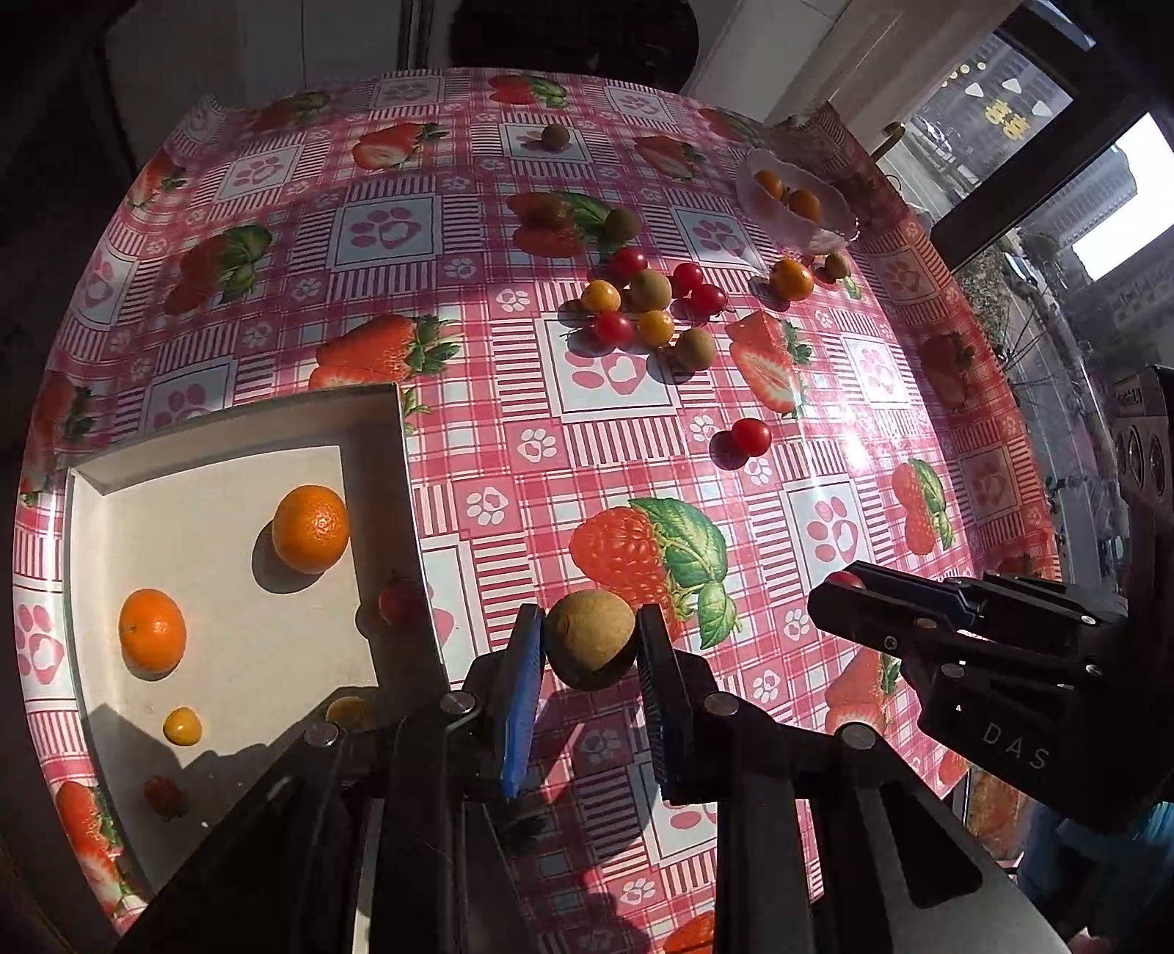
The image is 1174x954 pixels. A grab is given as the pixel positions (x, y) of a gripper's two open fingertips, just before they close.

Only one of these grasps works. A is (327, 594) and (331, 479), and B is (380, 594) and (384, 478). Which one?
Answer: A

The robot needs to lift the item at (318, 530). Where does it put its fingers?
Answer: [[292, 592], [353, 480]]

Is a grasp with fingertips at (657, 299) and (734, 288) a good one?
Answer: No

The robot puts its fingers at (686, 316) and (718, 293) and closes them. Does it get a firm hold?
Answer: Yes

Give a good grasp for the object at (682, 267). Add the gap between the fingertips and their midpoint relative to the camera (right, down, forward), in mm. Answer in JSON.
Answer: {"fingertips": [[668, 257], [730, 333]], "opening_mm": 73, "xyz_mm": [75, -144, 285]}

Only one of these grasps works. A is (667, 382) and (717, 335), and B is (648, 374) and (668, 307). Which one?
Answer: A

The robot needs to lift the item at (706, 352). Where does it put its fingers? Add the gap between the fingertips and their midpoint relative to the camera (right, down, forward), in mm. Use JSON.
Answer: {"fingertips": [[658, 378], [720, 335]], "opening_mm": 65, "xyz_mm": [62, -90, 266]}

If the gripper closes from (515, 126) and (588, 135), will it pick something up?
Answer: No

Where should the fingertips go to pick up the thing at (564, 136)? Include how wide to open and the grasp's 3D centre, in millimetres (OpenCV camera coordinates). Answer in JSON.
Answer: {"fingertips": [[516, 139], [591, 147]], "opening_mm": 67, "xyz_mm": [-32, -311, 302]}

